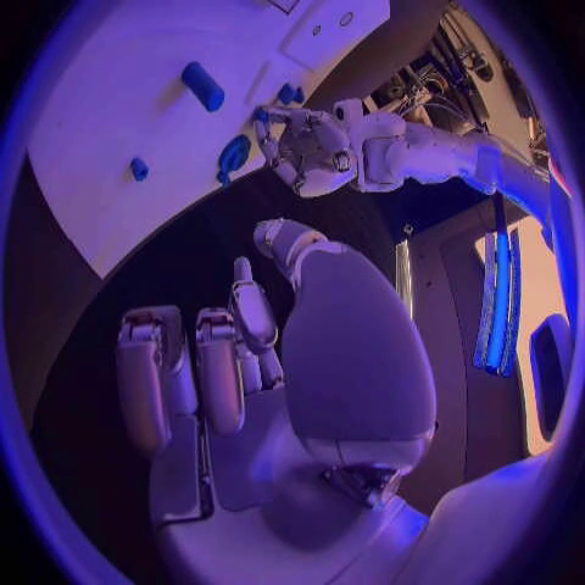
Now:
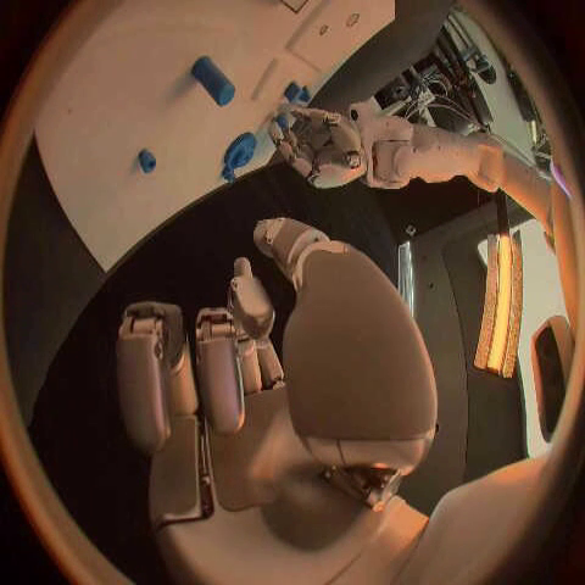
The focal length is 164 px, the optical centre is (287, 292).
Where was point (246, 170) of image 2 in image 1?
[241, 172]
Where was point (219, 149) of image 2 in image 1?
[213, 153]
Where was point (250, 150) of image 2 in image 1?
[245, 153]
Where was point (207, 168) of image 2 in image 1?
[202, 172]
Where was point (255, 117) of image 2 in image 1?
[248, 121]
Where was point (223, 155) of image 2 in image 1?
[217, 159]
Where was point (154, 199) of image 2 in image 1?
[148, 205]
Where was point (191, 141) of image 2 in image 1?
[184, 147]
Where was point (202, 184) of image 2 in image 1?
[197, 189]
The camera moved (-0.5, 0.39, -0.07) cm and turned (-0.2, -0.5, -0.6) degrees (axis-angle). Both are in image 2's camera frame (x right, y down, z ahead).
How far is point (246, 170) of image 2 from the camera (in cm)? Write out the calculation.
Same point in image 1: (241, 172)
Lens distortion: too large to triangulate
Depth: about 32.7 cm
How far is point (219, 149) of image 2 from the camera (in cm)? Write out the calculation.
Same point in image 1: (213, 153)
Lens distortion: too large to triangulate
Depth: about 19.1 cm
